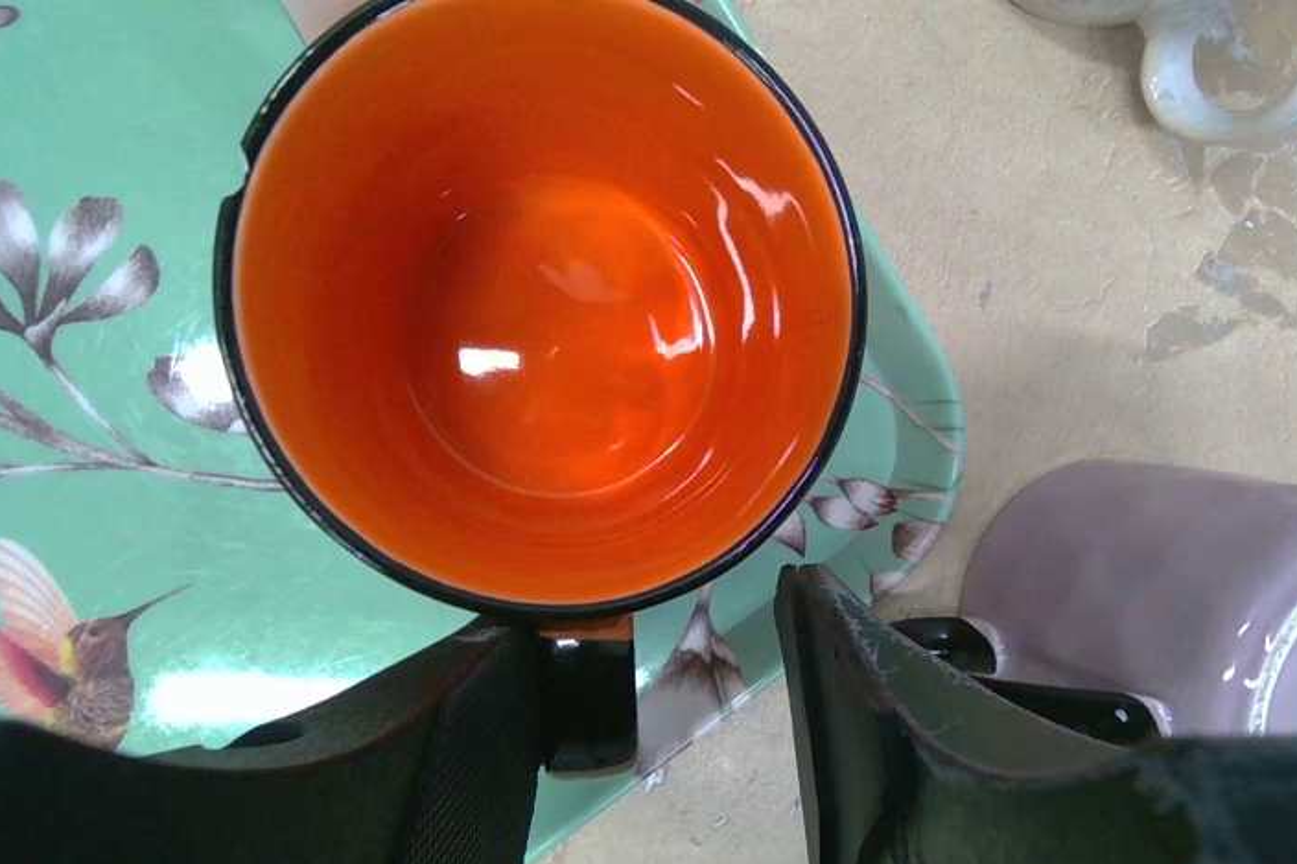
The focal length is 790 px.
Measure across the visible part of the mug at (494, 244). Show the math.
Actual span ~ 8.6 cm
Edge pixels: (310, 49), (768, 533)
Span in pixels = sqrt((768 - 310)**2 + (533 - 49)**2) = 666 px
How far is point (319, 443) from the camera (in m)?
0.11
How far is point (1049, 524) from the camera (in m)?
0.20
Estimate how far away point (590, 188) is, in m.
0.13
